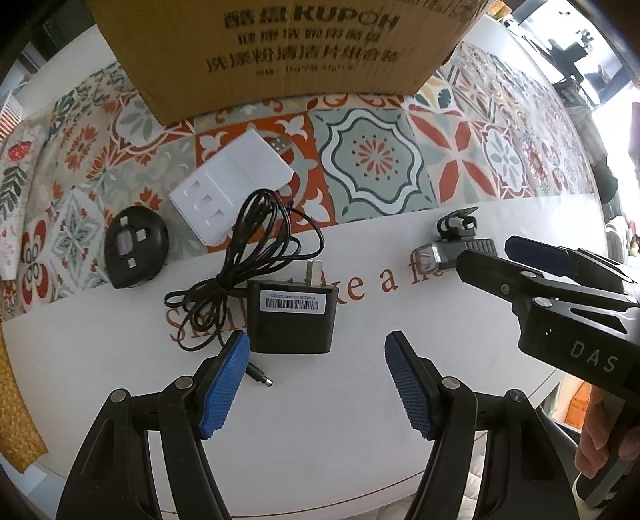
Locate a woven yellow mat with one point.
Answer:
(16, 400)

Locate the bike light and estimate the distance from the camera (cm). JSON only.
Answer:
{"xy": [452, 248], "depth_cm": 15.5}

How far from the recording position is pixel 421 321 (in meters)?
0.180

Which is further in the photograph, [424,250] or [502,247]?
[502,247]

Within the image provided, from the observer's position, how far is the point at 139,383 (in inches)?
5.75

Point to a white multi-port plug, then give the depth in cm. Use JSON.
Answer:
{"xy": [232, 188], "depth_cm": 14.4}

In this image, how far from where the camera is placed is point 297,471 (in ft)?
0.539

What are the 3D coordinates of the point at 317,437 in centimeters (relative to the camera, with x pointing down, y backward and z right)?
(13.4, -16.7, 0.0)

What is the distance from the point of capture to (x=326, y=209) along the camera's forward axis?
0.557 ft

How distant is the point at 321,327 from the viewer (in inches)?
5.55

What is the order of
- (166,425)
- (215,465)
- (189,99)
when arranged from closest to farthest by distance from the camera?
(166,425), (189,99), (215,465)

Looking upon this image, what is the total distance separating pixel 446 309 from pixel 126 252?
24.2 centimetres

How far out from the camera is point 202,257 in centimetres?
15.7

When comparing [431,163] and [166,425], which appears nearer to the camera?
[166,425]

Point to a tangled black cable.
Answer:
[244, 248]

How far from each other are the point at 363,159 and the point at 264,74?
0.100m

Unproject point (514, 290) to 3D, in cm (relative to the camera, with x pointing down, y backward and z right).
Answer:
(0.8, -8.4, 8.8)

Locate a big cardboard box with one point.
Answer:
(280, 52)

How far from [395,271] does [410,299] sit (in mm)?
26

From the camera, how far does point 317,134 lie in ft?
0.556

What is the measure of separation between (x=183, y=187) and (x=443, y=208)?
20.2 centimetres

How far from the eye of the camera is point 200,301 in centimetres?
14.5

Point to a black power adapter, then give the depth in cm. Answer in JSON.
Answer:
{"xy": [290, 320], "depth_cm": 13.6}
